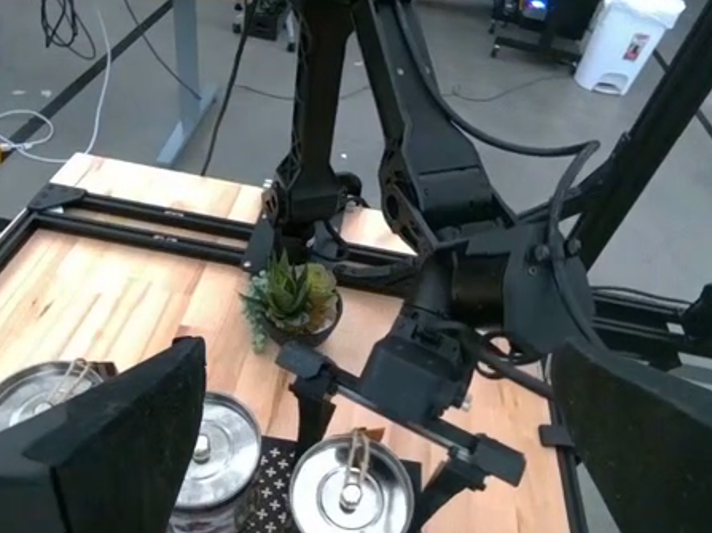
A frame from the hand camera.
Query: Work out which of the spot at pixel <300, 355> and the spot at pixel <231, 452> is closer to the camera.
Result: The spot at pixel <231, 452> is closest.
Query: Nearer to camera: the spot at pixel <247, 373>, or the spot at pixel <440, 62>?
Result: The spot at pixel <247, 373>, I think.
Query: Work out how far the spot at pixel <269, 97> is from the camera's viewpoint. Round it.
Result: The camera is 2.92 m from the spot at pixel <269, 97>.
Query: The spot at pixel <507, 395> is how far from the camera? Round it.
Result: Roughly 0.65 m from the viewpoint.
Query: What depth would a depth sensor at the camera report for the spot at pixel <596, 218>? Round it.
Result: The camera is 0.61 m from the spot at pixel <596, 218>.
